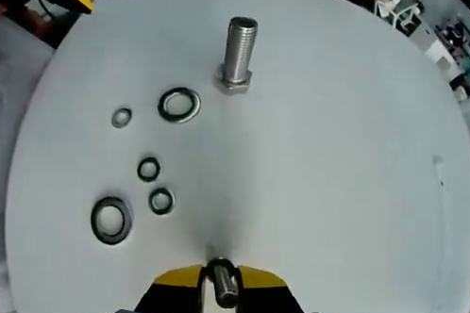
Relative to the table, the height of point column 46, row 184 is 0 millimetres.
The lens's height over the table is 137 millimetres.
